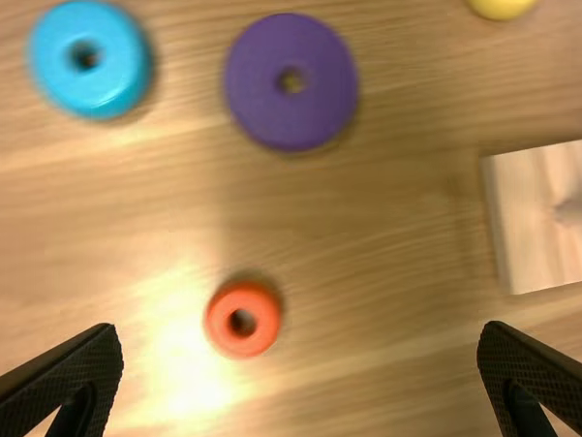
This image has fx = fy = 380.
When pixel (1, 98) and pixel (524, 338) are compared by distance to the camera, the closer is pixel (524, 338).
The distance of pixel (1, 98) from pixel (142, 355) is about 168 millimeters.
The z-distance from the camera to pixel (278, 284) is 230 millimeters.
